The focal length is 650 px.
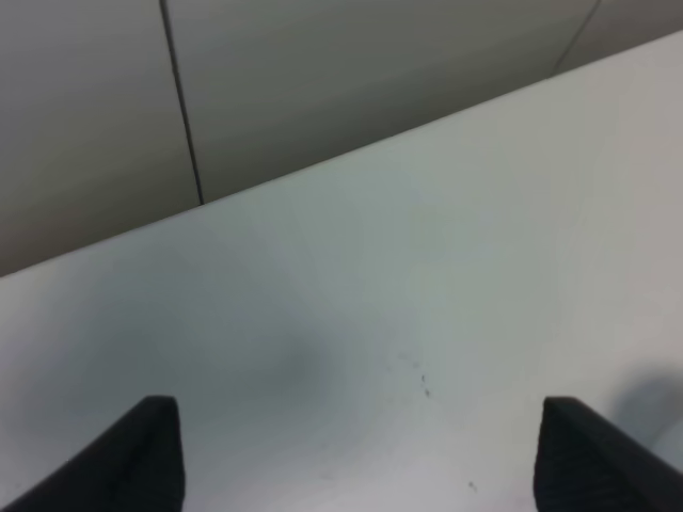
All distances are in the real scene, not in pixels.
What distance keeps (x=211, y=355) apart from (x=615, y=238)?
208 millimetres

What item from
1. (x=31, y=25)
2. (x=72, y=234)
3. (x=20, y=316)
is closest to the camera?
(x=20, y=316)

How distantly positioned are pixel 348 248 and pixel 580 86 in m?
0.161

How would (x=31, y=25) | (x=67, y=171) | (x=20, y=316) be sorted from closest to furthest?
1. (x=20, y=316)
2. (x=31, y=25)
3. (x=67, y=171)

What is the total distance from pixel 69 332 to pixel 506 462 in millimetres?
196

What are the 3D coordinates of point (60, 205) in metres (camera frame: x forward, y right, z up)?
(0.443, -0.191, 0.033)

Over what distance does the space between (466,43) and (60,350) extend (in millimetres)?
352

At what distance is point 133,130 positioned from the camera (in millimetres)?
406

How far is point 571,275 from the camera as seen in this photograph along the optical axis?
12.65 inches

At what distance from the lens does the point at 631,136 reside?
35.1 centimetres

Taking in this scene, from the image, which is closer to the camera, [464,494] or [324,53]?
[464,494]

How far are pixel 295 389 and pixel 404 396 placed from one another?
0.049 metres

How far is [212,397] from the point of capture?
0.273m

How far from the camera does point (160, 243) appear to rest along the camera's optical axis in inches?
11.29

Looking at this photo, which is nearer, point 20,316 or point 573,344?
point 20,316

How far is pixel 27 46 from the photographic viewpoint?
31.4 centimetres

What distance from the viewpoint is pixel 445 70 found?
1.642ft

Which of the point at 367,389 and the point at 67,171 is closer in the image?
the point at 367,389

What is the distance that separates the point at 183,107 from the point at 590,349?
27.6 centimetres

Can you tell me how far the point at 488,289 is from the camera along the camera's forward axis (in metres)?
0.310

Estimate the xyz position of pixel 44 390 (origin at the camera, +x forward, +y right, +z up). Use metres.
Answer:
(0.262, -0.119, -0.055)

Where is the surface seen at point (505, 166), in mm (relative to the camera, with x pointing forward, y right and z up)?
(331, 83, 44)

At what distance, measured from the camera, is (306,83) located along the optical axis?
1.444ft
